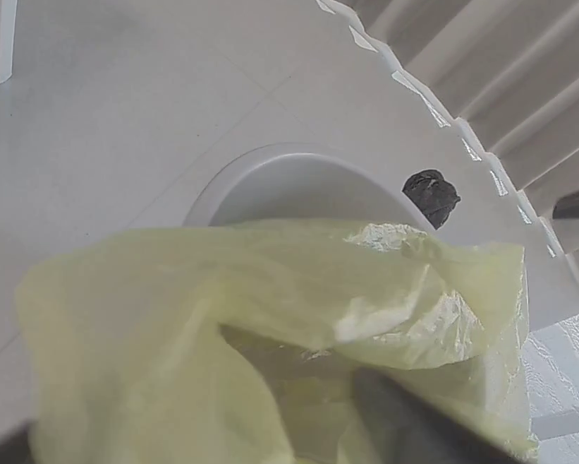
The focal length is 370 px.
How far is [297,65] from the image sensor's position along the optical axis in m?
0.781

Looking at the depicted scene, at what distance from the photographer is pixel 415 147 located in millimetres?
938

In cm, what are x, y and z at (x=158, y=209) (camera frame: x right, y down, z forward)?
(-15.8, -2.5, 42.4)

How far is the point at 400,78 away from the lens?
115.5 cm

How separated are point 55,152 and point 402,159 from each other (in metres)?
0.739

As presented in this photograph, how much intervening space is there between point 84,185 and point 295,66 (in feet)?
1.873

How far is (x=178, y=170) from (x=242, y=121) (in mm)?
171

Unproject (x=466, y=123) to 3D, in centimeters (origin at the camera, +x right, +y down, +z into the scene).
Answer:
(65.6, -37.8, 125.3)

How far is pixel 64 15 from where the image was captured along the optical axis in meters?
0.453

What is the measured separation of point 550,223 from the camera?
1367mm

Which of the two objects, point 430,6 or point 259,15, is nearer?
point 259,15

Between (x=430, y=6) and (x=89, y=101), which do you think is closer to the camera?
(x=89, y=101)

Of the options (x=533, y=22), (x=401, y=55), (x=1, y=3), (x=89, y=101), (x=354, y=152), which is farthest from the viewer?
(x=401, y=55)

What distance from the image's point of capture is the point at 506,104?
1.137 metres

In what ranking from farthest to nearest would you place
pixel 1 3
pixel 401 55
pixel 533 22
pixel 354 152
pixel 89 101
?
1. pixel 401 55
2. pixel 533 22
3. pixel 354 152
4. pixel 89 101
5. pixel 1 3

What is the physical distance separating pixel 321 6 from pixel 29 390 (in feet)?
4.135

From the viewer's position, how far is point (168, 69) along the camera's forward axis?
0.535 meters

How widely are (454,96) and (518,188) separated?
429 mm

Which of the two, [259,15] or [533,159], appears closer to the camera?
[259,15]

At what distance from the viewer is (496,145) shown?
3.984ft

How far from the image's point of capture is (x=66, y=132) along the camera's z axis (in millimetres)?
385

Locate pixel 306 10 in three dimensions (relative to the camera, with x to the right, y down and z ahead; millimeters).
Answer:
(68, -666, 995)

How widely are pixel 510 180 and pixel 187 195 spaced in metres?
1.278
